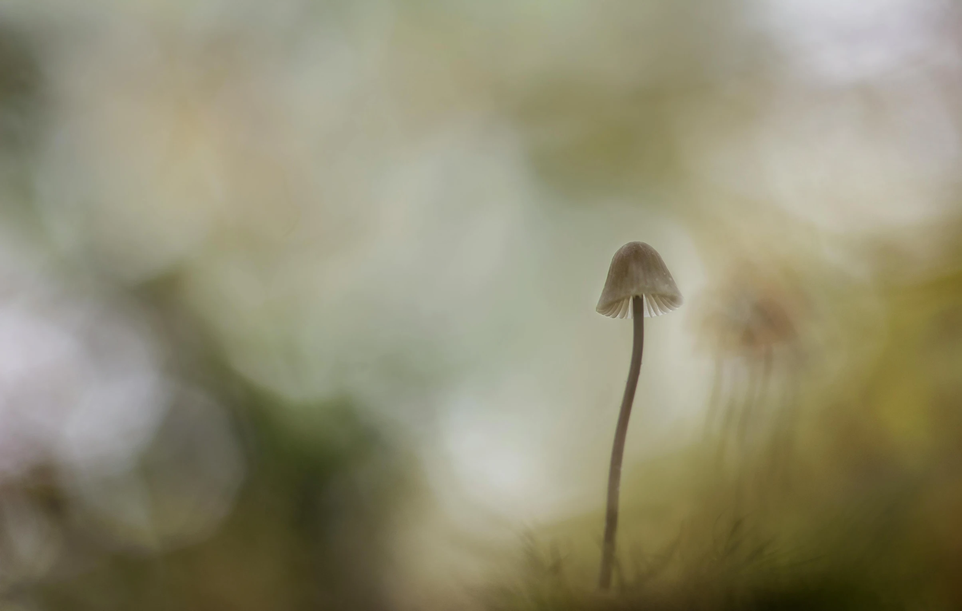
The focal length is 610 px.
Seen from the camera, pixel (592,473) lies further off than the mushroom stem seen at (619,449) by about 3.4 cm.
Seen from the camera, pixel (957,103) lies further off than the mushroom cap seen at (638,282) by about 3.4 cm.
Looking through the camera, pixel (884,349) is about 9.6 cm away.
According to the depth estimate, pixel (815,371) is 9.8 cm from the camera.
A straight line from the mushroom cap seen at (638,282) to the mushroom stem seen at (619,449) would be 2.1 cm long.
